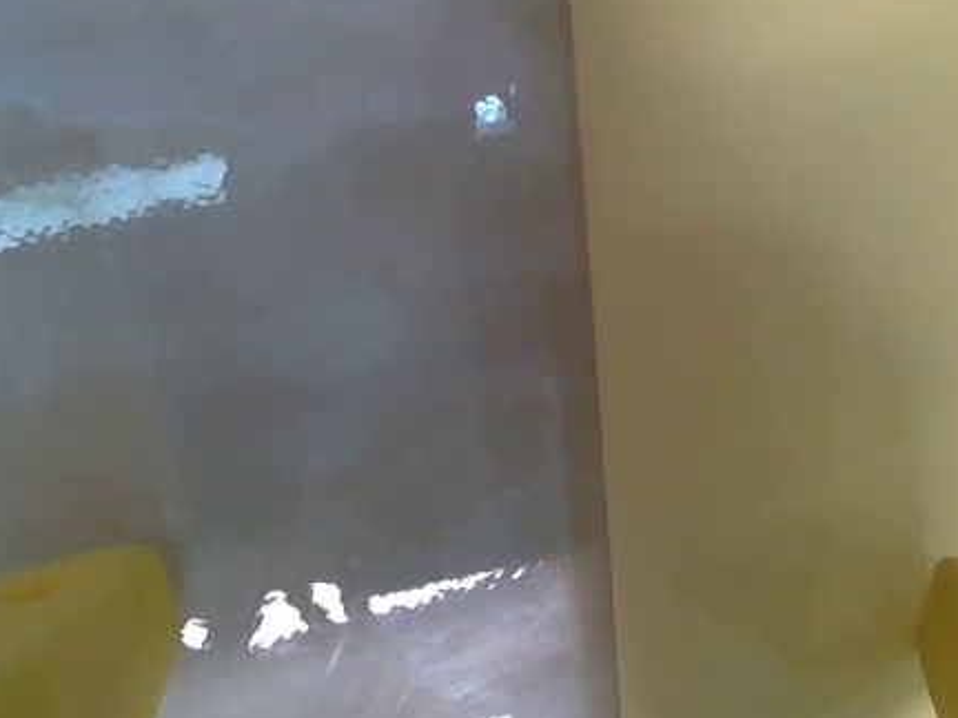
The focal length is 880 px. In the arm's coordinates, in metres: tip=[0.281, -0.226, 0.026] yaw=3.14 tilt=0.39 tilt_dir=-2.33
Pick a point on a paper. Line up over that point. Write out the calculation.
Paper: at (912, 138)
Going straight down, the gripper lands at: (515, 531)
Offset right in the picture ≈ 0.048 m
Offset up in the picture ≈ 0.049 m
Picture right, in the arm's axes = (cos(yaw), sin(yaw)) = (cos(3.14), sin(3.14)) = (-1.000, 0.002)
Picture up, in the arm's axes = (-sin(yaw), cos(yaw)) = (-0.002, -1.000)
Move = offset right × picture right + offset up × picture up = 0.048 × (-1.000, 0.002) + 0.049 × (-0.002, -1.000) = (-0.048, -0.049) m
New position = tip + move = (0.281, -0.226) + (-0.048, -0.049) = (0.233, -0.275) m
Distance to move = √((-0.048)² + (-0.049)²) = 0.069 m
Lined up already (within 0.02 m)? 0.069 ≥ 0.02, so no
